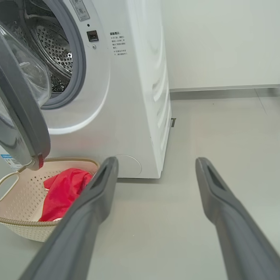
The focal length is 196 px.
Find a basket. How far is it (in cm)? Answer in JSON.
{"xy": [23, 193], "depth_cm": 61.0}
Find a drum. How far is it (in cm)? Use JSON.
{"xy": [51, 44], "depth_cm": 72.6}
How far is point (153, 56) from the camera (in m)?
0.546
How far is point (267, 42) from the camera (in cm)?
81.3
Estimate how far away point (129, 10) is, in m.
0.356
